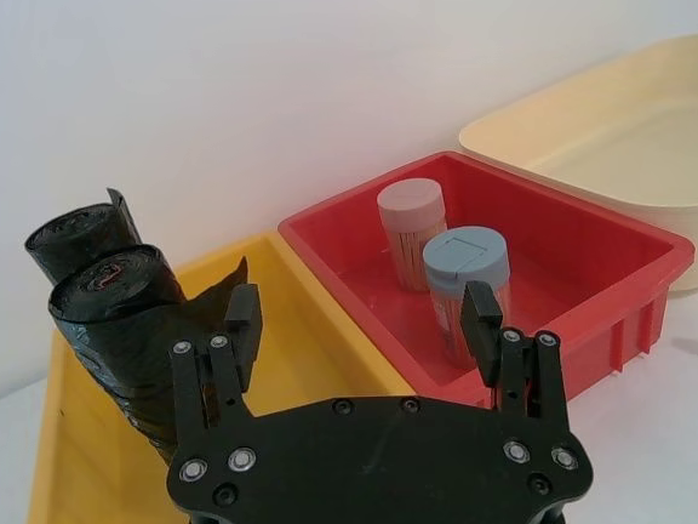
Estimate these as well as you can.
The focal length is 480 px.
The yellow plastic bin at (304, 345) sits 39.5 centimeters from the camera.
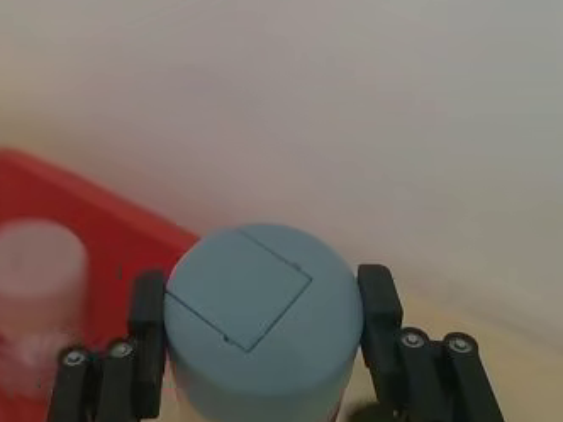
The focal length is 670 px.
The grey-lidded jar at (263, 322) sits 16.0 centimeters from the camera.
